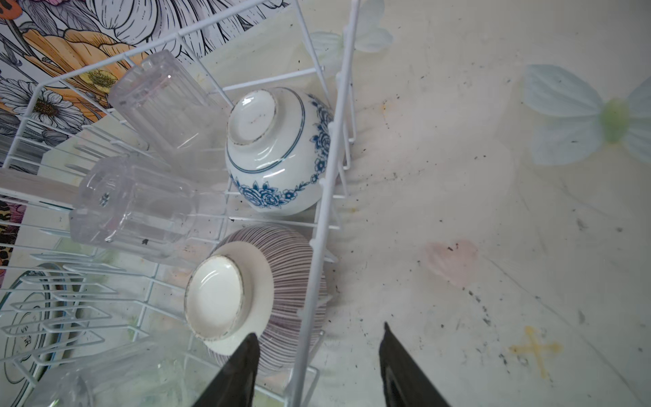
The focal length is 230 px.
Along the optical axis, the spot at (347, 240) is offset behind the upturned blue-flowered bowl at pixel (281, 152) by 4.0 centimetres.
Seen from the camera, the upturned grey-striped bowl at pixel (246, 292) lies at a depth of 13.7 centimetres.
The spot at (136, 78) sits 20.2 centimetres from the camera.
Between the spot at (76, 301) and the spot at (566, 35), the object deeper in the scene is the spot at (76, 301).
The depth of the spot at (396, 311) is 17.8 centimetres.
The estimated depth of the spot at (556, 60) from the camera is 17.9 centimetres.
